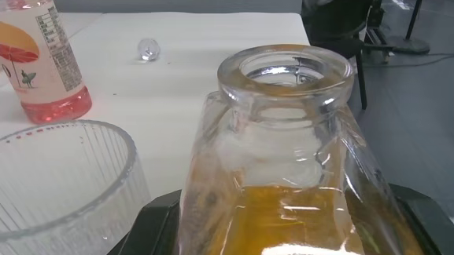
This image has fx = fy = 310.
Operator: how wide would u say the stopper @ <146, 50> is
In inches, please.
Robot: 1.2in.
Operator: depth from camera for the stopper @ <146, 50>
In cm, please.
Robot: 44.1cm.
